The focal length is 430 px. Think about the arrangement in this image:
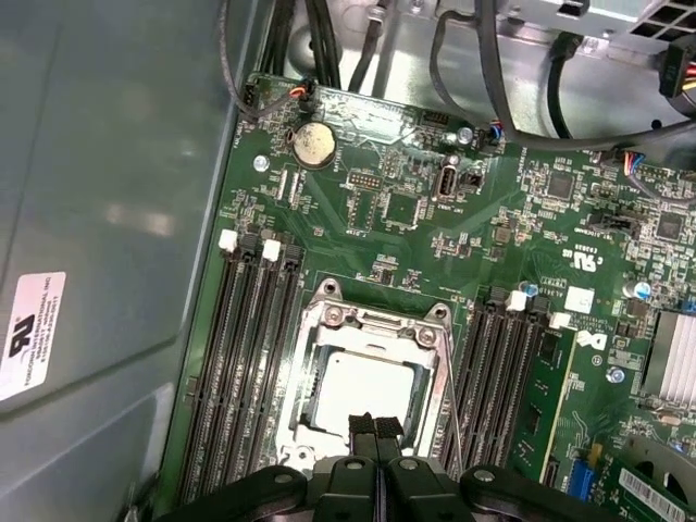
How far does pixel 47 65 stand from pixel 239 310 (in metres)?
0.136

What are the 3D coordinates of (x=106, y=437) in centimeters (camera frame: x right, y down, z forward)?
(-9.2, 6.5, 16.2)

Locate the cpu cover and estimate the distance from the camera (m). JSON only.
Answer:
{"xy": [375, 325], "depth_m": 0.207}

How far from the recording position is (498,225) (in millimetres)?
212

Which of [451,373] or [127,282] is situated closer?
[127,282]

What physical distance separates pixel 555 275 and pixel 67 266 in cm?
20.3

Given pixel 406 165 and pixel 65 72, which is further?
pixel 406 165

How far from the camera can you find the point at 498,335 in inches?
8.25

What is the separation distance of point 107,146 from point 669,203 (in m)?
0.245

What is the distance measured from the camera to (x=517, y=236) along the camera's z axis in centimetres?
21.2

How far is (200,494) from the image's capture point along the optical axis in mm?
213

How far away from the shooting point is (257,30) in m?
0.213

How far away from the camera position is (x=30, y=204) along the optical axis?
9.4 centimetres

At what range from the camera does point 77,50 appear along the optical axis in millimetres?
97

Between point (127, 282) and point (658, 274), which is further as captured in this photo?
point (658, 274)

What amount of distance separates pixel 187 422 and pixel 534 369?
0.565 feet

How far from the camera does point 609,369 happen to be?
0.699 ft

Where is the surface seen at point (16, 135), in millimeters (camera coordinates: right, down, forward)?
(-67, -27, 86)
